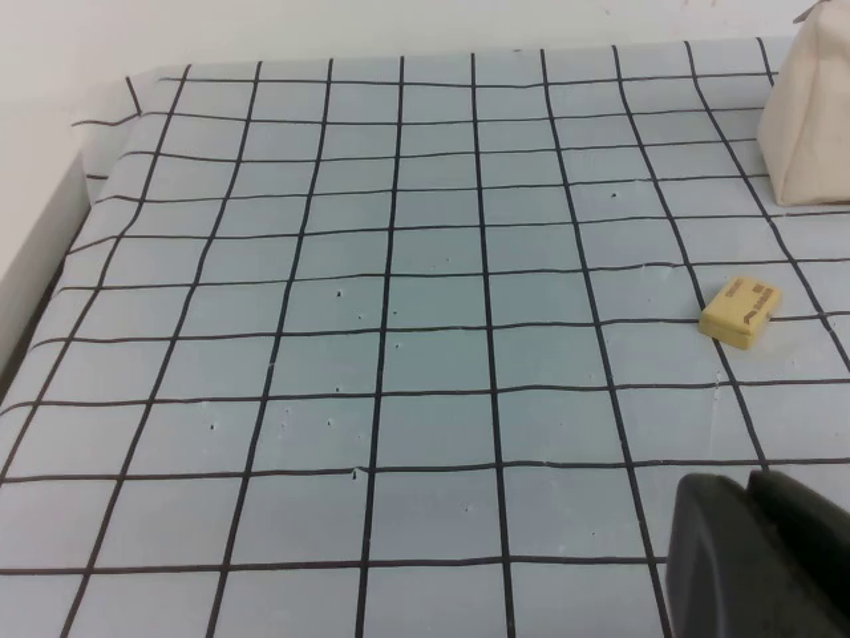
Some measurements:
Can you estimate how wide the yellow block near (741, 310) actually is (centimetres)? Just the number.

2.5

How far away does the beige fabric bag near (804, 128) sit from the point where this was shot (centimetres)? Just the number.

40.1

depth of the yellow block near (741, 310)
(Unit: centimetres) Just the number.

35.1

